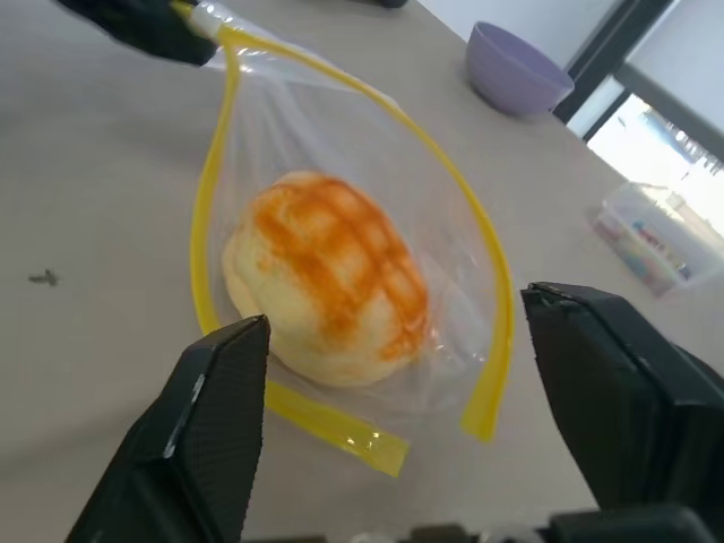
Which object has the greater depth, the tiny screw located at [44, 278] or the point at [265, 337]?
Options: the tiny screw located at [44, 278] | the point at [265, 337]

the tiny screw located at [44, 278]

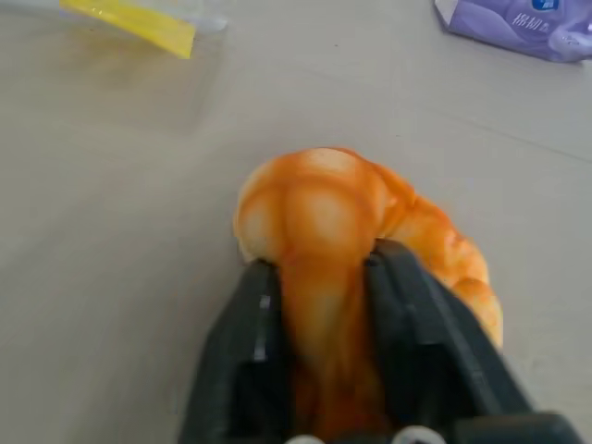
Which object has the greater depth, the point at [196, 238] or the orange snack located at [324, 208]?
Options: the orange snack located at [324, 208] | the point at [196, 238]

the point at [196, 238]

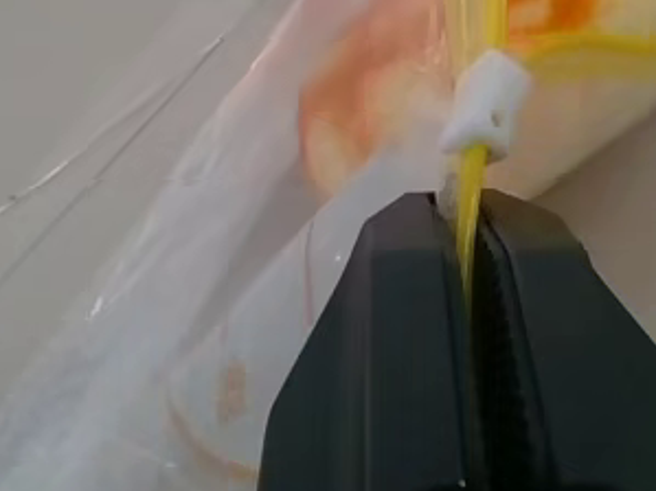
Which object has the greater depth, the point at [235, 211] or the point at [505, 143]?
Options: the point at [505, 143] | the point at [235, 211]

the point at [235, 211]

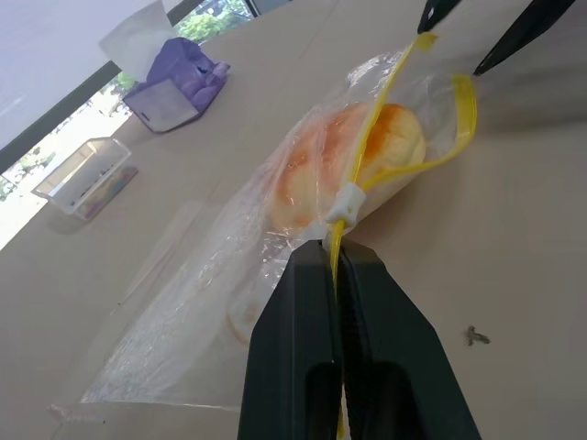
Which object has the greater depth, the white slider located at [345, 204] or the point at [73, 192]?
Options: the white slider located at [345, 204] | the point at [73, 192]

the point at [73, 192]

